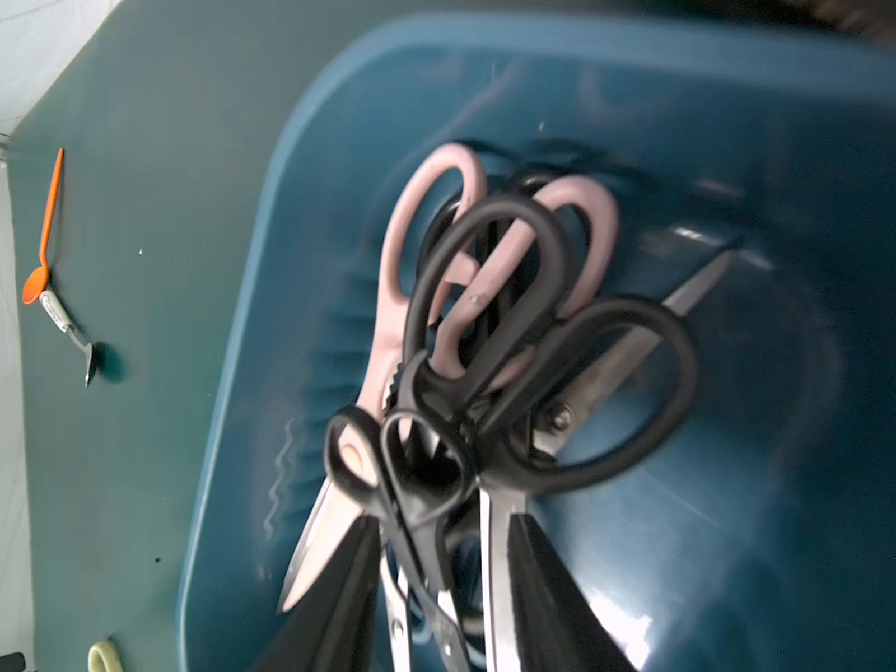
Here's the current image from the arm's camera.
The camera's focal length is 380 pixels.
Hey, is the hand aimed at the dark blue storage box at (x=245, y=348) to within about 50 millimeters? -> No.
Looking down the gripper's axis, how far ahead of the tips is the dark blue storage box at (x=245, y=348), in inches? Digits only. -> 1.9
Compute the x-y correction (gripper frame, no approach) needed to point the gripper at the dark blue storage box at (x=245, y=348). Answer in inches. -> left 2.5 / up 1.0
